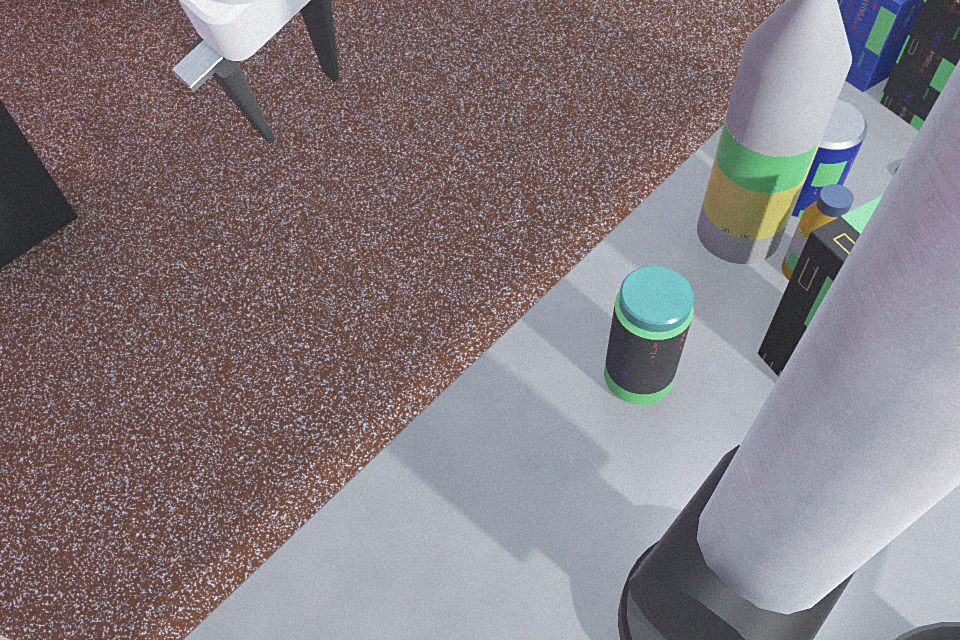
What is the distance between the camera and the spot at pixel column 412, row 416 in inches?
=> approx. 72.6 in
Of the spot at pixel column 5, row 134 and the spot at pixel column 675, row 336, which has the smaller depth?
=> the spot at pixel column 675, row 336
Which one is more in the foreground, the spot at pixel column 539, row 143 or the jar at column 648, row 334?
=> the jar at column 648, row 334
Is it the case that the spot at pixel column 953, row 637 lies farther from the camera than the spot at pixel column 941, row 198? Return a boolean.
=> true
Say how far the spot at pixel column 866, row 209 is from the jar at column 648, row 334. Report lengths in inches.
=> approx. 7.8 in
What distance separates the spot at pixel column 866, row 209 from the camera in inches?
=> approx. 26.3 in
